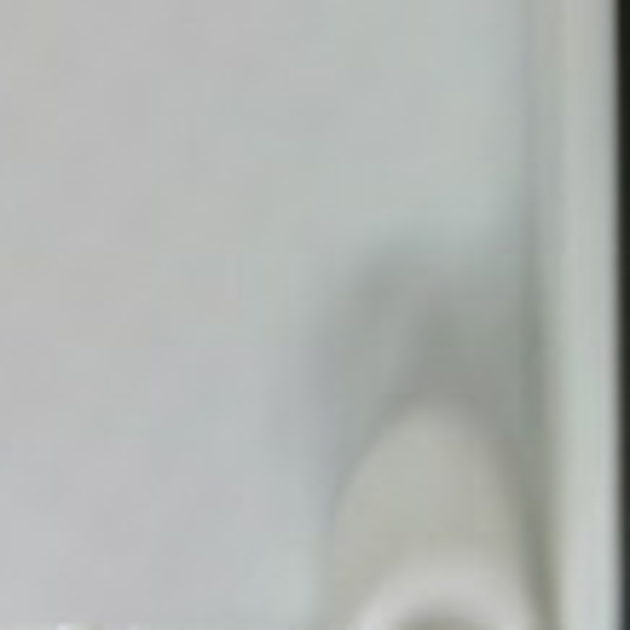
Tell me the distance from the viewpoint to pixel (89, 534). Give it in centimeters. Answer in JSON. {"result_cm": 15.6}
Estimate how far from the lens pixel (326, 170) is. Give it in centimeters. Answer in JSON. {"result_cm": 14.4}
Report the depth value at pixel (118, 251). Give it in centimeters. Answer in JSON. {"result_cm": 14.7}
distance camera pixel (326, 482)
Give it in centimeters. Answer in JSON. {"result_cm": 15.4}
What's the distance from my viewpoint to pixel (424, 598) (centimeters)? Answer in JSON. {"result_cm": 13.8}
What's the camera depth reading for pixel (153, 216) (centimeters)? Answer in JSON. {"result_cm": 14.6}
